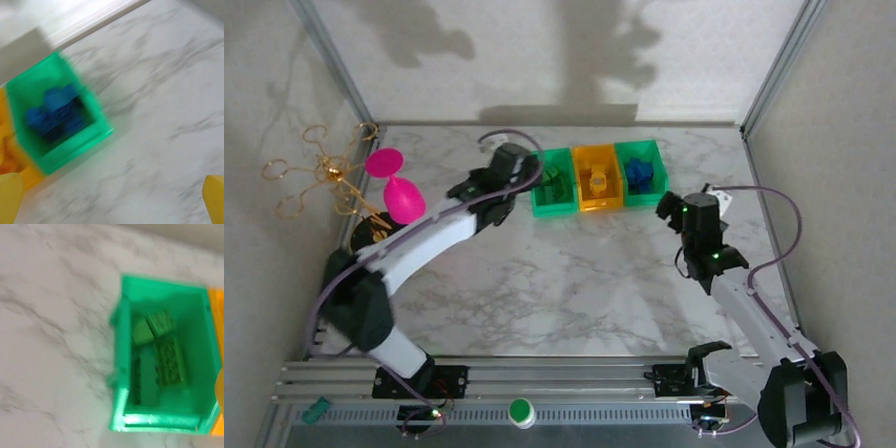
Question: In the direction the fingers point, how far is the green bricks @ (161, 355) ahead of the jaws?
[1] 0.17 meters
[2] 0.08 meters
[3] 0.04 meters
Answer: 1

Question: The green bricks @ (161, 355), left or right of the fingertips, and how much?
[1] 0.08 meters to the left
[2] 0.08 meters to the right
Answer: 2

